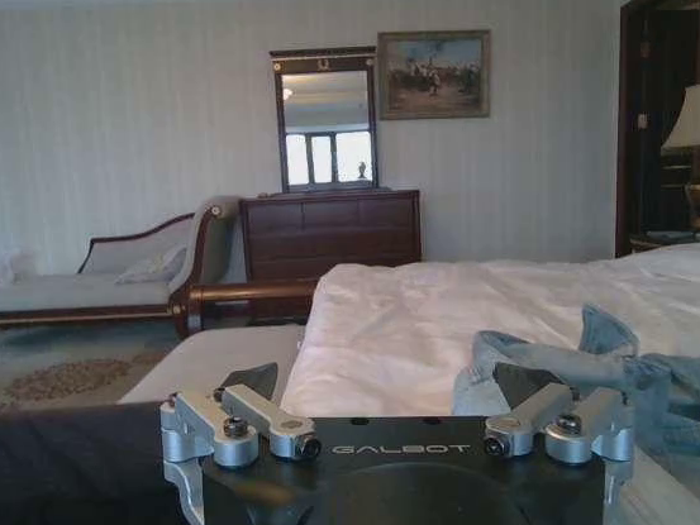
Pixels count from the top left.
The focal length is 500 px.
Query: How far into the scene is the jacket located at (662, 375), counting from the camera?
Result: 47 cm, roughly.
Query: Length of the straight line joining pixel (295, 63) and the jacket located at (662, 375)?
Result: About 348 cm apart.
Query: Now determine: pixel (53, 132) or pixel (401, 277), which is farther from the camera?
Result: Farther: pixel (53, 132)
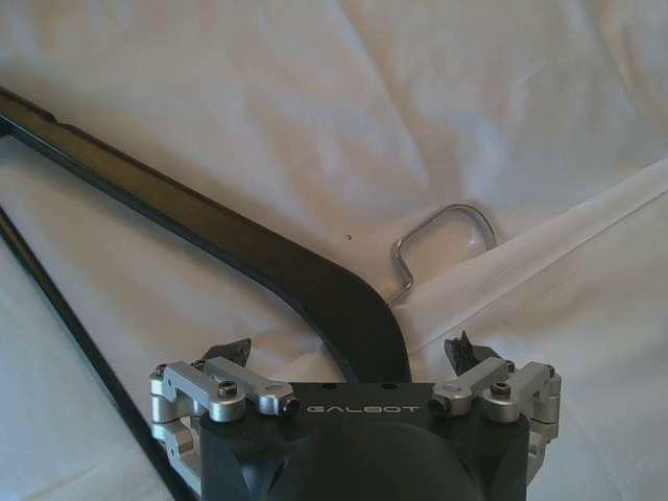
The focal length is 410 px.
Query: How far into the scene is the silver hook located at (425, 221), counting from the camera?
Result: 24 cm, roughly.
Query: Length of the straight line joining pixel (642, 378) and the silver hook located at (425, 221)?
Result: About 14 cm apart.
Query: Now determine: pixel (642, 378) or pixel (29, 419), which is farther from the camera?
Result: Farther: pixel (642, 378)
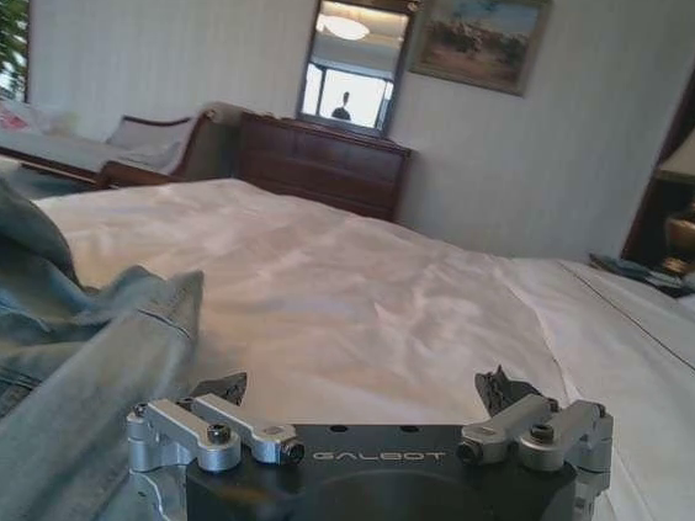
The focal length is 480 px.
Query: How far into the scene is the jacket located at (62, 379), counting from the camera?
Result: 32 cm, roughly.
Query: Length of the straight line joining pixel (425, 67) and pixel (636, 14)?
Result: About 135 cm apart.
Query: Now determine: pixel (159, 242) or pixel (148, 283), which is farther from the camera?
Result: Farther: pixel (159, 242)
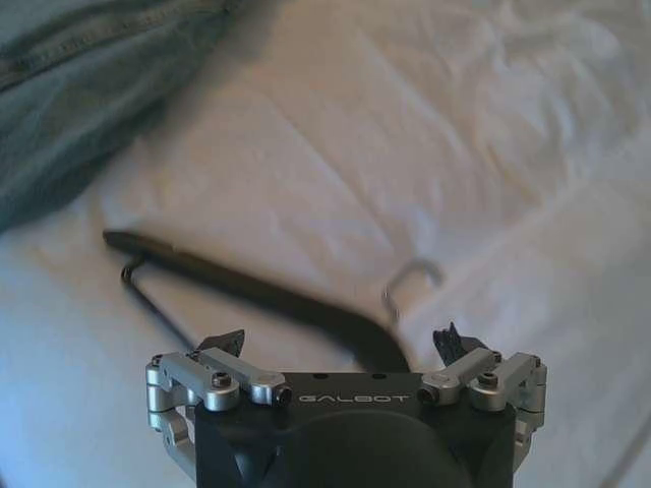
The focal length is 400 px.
Query: How far into the scene is pixel (633, 26), counting from the camera?
Result: 72 cm, roughly.
Query: Length of the straight line joining pixel (459, 146) and pixel (103, 432)?
Result: About 44 cm apart.
Query: Now determine: pixel (103, 432) or pixel (222, 101), which is farther from the camera?
Result: Farther: pixel (222, 101)
